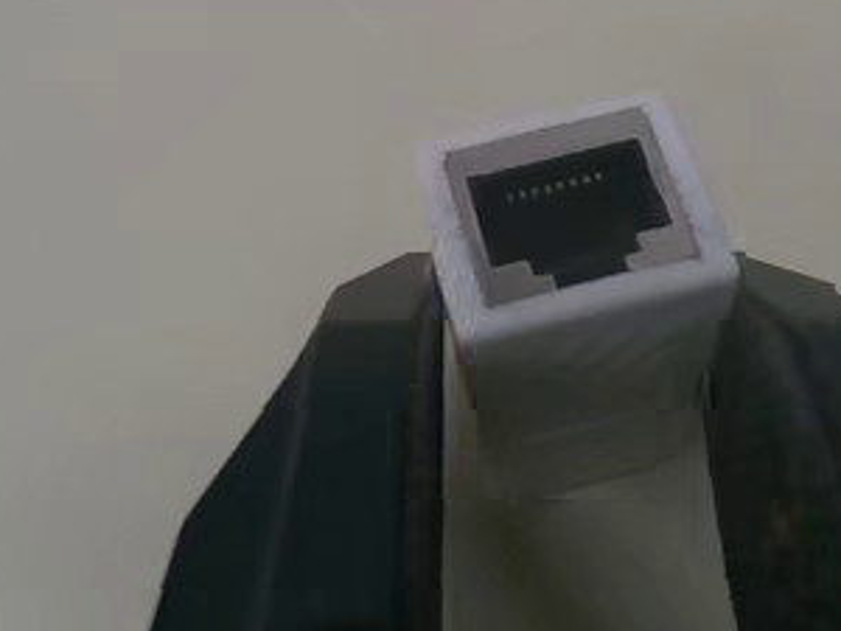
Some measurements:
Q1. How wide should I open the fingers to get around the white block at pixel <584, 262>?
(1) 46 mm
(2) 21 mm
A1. (2) 21 mm

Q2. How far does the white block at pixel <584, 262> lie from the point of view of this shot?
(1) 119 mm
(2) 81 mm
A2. (2) 81 mm

